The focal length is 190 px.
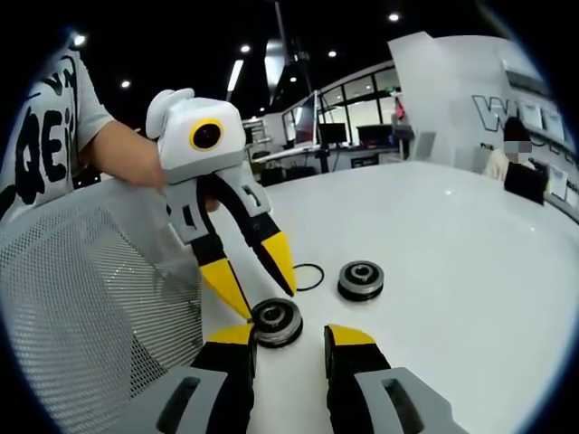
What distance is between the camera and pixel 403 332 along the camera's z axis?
0.375 feet

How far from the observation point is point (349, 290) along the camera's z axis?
15.1cm

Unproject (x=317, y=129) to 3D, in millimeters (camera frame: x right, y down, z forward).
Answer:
(105, -396, 679)

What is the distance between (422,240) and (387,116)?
129.08 inches

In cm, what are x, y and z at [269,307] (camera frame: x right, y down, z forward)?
(-1.8, 6.2, 14.2)

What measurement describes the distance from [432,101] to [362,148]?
1.143 metres

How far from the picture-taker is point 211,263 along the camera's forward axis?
127 millimetres

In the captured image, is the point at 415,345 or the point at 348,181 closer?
the point at 415,345

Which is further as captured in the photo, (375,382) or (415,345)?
(415,345)

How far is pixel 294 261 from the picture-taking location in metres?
0.228

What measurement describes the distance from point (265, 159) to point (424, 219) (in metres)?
0.580

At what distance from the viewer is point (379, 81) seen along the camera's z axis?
2263 millimetres

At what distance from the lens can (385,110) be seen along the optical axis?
8.073 feet

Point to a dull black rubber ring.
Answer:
(362, 294)

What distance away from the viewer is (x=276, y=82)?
0.621 meters

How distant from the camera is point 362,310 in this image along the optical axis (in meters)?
0.145

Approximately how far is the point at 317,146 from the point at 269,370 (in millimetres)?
730

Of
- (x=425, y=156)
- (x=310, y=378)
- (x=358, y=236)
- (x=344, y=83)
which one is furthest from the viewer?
(x=344, y=83)
